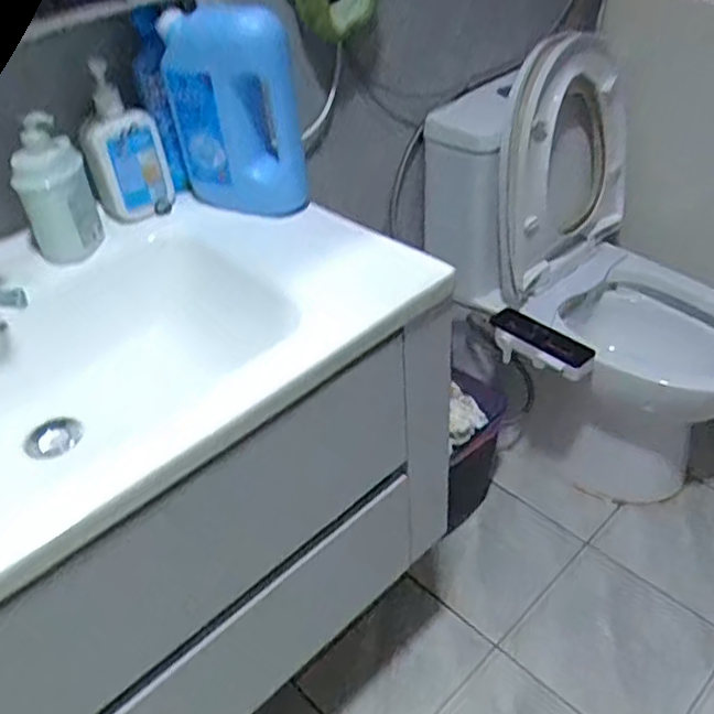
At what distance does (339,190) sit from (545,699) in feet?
3.141

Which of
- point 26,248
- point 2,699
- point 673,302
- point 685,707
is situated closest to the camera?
point 2,699

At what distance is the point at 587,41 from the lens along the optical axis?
115.9cm

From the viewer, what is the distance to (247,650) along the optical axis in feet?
3.377

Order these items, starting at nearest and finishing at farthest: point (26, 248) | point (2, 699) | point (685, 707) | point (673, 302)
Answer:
point (2, 699) < point (26, 248) < point (685, 707) < point (673, 302)

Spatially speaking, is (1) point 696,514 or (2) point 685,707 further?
(1) point 696,514

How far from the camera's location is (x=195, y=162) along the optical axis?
871 millimetres

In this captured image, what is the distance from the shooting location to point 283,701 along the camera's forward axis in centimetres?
118.3

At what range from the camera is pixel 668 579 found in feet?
4.308

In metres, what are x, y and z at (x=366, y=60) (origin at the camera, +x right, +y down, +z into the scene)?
(0.015, -0.484, 1.167)

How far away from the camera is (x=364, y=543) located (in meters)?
1.029

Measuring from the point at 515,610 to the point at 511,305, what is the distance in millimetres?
563

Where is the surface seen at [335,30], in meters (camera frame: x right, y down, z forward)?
(-0.031, -0.474, 1.040)

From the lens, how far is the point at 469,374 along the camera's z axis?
1429 millimetres

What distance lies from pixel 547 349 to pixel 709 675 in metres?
0.599

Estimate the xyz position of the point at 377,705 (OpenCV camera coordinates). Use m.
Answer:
(0.035, 0.591, 1.213)

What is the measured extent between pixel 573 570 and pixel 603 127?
84.6cm

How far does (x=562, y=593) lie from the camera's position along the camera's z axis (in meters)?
1.291

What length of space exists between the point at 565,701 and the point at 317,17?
113.5 centimetres

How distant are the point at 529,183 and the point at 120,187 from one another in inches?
28.28

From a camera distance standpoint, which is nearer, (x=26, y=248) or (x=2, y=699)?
(x=2, y=699)

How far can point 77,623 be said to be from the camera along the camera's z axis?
0.768 m
